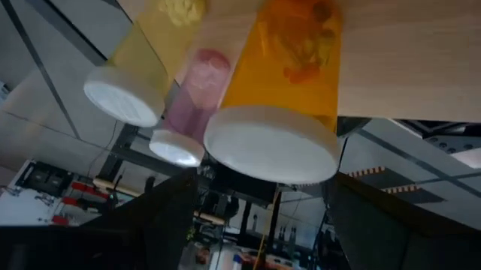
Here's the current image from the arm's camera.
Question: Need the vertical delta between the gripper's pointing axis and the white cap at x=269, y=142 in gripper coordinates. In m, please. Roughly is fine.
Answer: Up 0.03 m

